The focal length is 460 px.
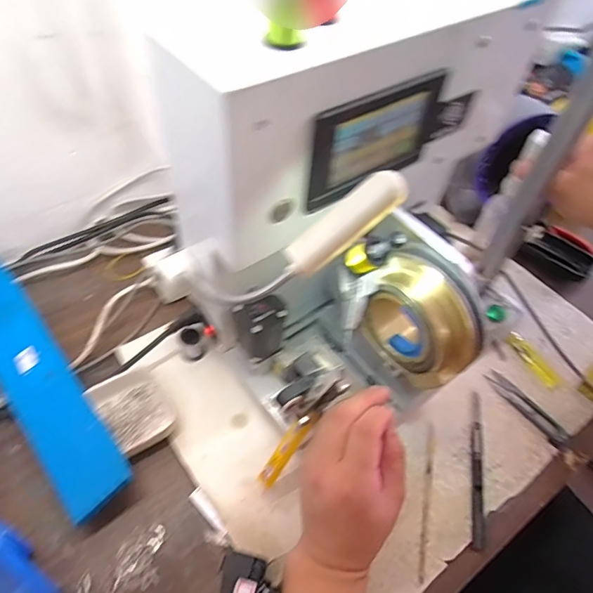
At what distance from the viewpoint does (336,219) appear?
11.34 inches

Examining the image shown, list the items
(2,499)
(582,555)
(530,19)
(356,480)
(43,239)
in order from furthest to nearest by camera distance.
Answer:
(43,239)
(582,555)
(2,499)
(530,19)
(356,480)

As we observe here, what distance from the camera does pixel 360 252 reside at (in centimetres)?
39.4

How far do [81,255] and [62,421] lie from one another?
0.249 metres

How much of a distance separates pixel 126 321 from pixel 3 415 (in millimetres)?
161

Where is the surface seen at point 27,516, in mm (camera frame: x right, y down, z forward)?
(-256, 209, 433)

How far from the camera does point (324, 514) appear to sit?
0.340 metres

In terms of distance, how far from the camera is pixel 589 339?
60.6 cm

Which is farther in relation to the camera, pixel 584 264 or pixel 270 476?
pixel 584 264

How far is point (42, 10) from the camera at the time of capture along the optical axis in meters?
0.442

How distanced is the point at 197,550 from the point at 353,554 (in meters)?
0.156

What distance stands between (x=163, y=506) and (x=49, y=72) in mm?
459

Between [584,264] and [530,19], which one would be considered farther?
[584,264]

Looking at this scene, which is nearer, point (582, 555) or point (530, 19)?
point (530, 19)

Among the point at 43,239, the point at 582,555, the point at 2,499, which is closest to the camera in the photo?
the point at 2,499

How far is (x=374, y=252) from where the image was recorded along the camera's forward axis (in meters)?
0.390

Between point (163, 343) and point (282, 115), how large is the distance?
30.7 cm

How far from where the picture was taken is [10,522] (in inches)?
16.95

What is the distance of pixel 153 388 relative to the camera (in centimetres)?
50.6

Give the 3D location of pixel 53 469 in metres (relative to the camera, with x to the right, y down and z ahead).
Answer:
(-0.222, 0.159, 0.418)

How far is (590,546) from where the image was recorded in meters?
0.536

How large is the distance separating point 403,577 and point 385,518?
121 millimetres

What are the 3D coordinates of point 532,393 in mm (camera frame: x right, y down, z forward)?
(280, 115, 540)
